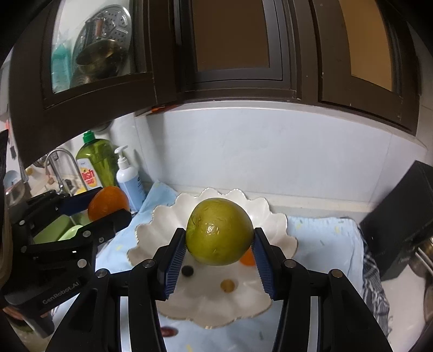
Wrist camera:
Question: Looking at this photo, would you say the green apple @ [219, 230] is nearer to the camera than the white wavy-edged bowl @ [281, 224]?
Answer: yes

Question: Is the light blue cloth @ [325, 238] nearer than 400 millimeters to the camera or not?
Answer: yes

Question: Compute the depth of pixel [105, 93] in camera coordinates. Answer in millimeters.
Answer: approximately 186 millimeters

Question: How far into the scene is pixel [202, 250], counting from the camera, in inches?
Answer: approximately 3.8 inches

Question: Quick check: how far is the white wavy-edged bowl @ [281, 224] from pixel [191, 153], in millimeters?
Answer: approximately 235 millimeters

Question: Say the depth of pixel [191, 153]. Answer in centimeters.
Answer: approximately 35.6 centimeters

